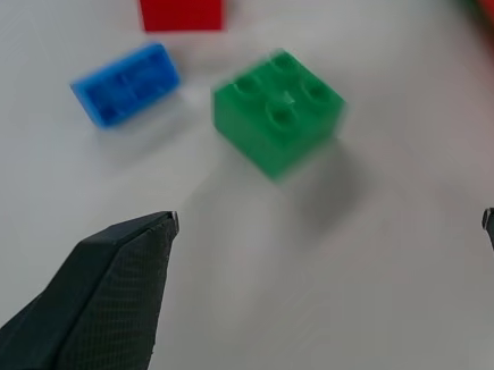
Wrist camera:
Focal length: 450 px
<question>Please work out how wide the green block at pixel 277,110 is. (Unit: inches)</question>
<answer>About 1.5 in across.</answer>
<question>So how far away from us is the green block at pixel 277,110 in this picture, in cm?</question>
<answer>15.1 cm.</answer>
